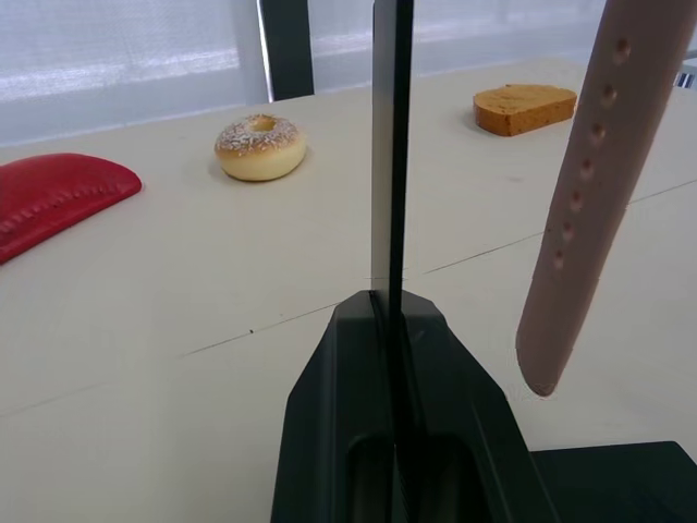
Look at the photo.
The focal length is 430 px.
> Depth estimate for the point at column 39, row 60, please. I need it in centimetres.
About 53 cm from the camera.
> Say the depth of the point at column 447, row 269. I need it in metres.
That's 0.25 m.
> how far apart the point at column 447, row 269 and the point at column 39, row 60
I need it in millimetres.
Close to 580 mm.
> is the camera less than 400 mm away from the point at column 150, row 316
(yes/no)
yes
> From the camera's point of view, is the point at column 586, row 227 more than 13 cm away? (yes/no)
no
